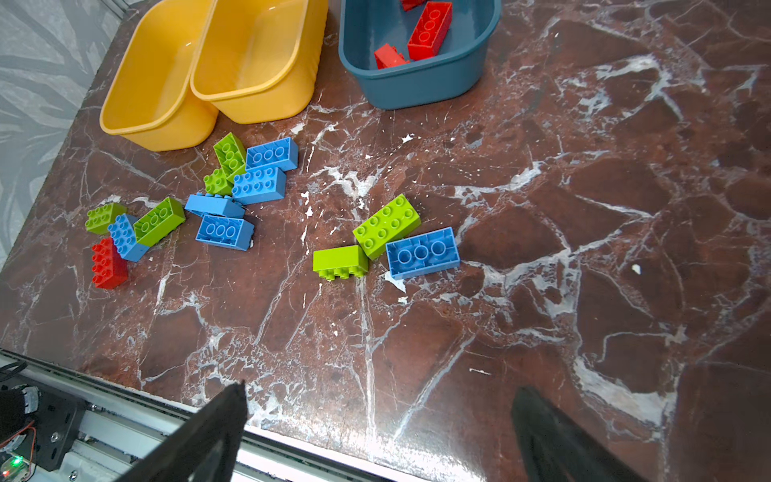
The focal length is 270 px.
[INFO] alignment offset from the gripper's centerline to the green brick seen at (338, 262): Left: 0.033 m, down: 0.047 m.
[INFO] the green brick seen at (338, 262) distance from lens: 0.264 m.
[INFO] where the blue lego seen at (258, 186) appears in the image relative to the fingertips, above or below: Above.
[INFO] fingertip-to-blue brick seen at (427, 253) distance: 0.170 m.
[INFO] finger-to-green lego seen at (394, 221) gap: 0.191 m.
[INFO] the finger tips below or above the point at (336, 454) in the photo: Above.
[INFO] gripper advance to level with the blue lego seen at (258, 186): 0.265 m.
